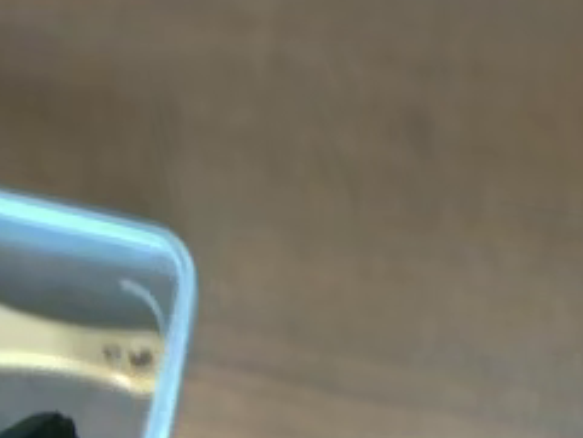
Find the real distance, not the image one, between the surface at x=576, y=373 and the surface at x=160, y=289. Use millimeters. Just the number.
217
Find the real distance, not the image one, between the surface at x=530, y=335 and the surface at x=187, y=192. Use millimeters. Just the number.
193
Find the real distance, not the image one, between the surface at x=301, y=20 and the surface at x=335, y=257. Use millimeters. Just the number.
132
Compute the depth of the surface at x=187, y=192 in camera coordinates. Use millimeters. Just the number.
420
